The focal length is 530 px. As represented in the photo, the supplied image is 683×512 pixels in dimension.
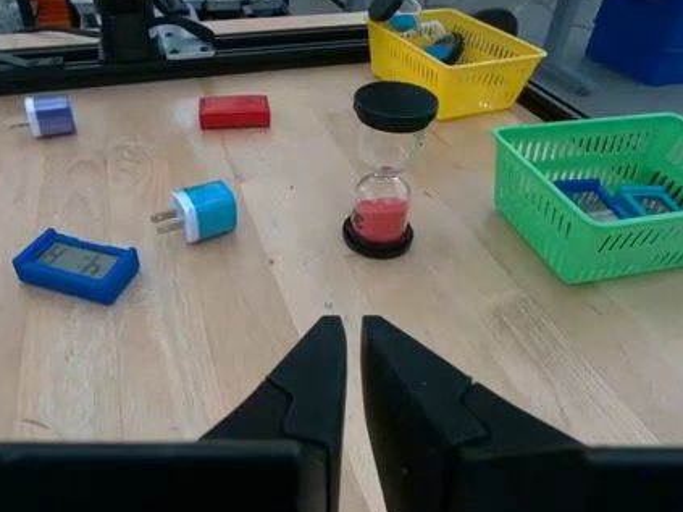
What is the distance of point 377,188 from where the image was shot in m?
0.314

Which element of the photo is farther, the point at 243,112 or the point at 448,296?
the point at 243,112

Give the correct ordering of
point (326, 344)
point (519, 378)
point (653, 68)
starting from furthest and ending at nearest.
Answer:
point (653, 68) > point (519, 378) > point (326, 344)

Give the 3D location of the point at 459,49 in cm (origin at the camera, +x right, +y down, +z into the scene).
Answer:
(12.4, -21.9, 56.3)

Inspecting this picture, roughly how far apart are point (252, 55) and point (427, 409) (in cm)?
53.8

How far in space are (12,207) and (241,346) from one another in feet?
0.679

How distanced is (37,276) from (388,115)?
215mm

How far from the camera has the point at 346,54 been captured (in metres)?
0.582

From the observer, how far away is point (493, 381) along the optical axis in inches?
10.65

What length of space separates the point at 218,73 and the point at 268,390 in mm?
528

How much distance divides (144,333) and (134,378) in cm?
2.9

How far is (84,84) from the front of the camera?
497 mm

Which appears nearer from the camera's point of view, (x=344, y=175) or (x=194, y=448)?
(x=194, y=448)

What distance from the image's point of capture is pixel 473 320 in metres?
0.302

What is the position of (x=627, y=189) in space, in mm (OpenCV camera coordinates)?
(202, -47, 389)

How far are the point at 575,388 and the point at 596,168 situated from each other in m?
0.197

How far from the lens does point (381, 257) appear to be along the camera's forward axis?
0.335 metres

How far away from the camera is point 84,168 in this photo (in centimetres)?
39.0

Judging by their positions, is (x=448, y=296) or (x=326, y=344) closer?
(x=326, y=344)

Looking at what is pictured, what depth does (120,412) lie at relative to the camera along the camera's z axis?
23.7cm

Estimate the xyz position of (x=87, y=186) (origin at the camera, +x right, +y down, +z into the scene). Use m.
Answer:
(-0.187, -0.051, 0.371)

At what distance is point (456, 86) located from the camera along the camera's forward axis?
474 millimetres

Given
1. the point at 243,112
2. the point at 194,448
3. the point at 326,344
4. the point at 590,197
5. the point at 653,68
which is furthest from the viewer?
the point at 653,68
